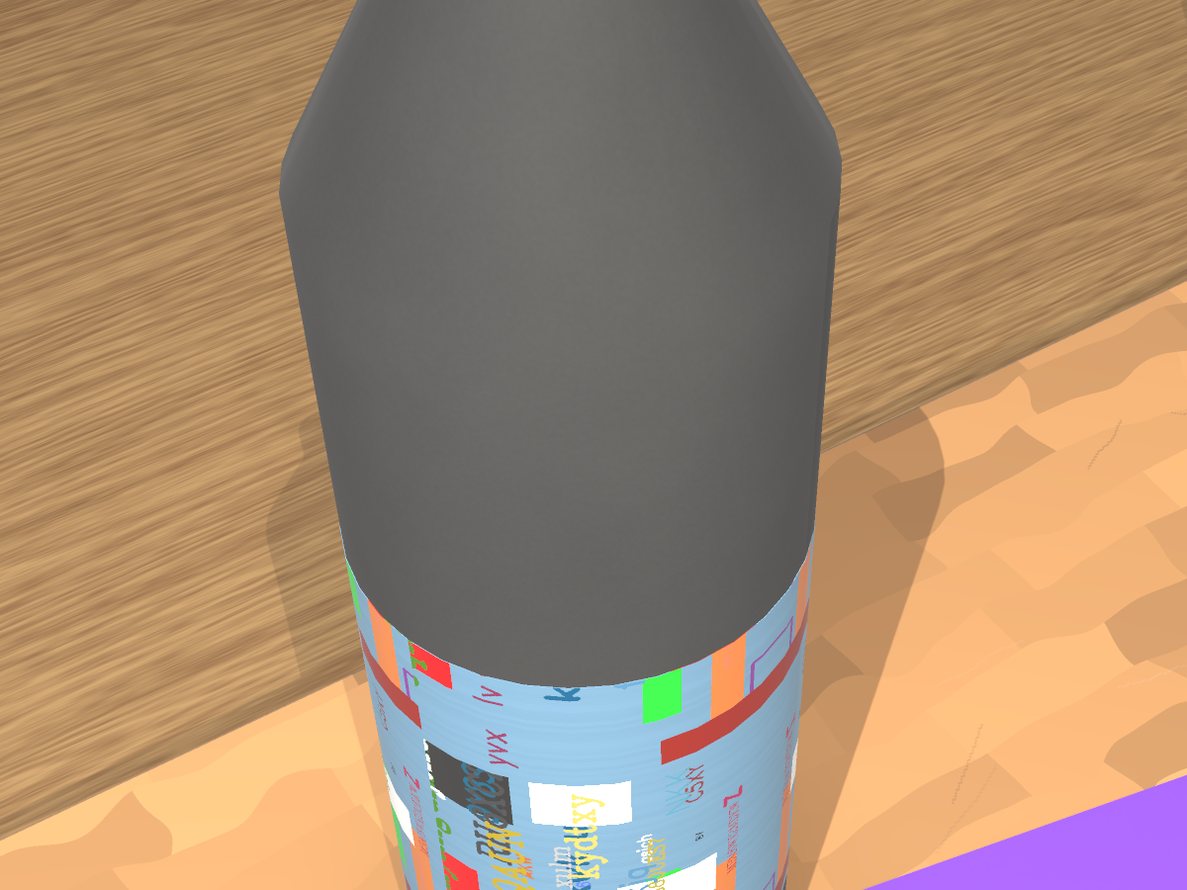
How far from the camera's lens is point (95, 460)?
1599 millimetres

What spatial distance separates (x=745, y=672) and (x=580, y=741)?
1.25 inches

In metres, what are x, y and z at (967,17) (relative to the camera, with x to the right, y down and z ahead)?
(0.390, -0.446, 2.014)

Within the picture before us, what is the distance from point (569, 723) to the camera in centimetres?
33.5

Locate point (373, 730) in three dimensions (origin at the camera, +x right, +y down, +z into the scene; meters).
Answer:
(-0.059, 0.076, 0.514)

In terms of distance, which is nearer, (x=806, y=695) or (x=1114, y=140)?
(x=806, y=695)

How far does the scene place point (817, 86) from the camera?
6.351ft

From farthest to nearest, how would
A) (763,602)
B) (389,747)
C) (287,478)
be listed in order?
1. (287,478)
2. (389,747)
3. (763,602)

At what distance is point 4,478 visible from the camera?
158.7 cm

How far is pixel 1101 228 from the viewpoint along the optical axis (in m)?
1.77

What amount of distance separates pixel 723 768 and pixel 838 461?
23.1 cm

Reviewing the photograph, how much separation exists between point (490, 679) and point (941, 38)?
176.1cm

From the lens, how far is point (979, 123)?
1.89 meters

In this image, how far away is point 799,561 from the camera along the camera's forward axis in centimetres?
34.3

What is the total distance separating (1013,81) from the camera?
193.2cm

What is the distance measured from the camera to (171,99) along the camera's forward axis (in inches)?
76.88

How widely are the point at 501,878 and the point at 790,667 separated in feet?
0.23

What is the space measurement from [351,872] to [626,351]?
0.25 meters

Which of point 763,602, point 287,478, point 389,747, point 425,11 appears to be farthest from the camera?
point 287,478

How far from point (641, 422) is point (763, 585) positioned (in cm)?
5.8

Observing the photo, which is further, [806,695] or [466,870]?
[806,695]

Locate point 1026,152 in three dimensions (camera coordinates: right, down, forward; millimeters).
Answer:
(415, -280, 1851)

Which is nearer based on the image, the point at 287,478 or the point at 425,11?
the point at 425,11
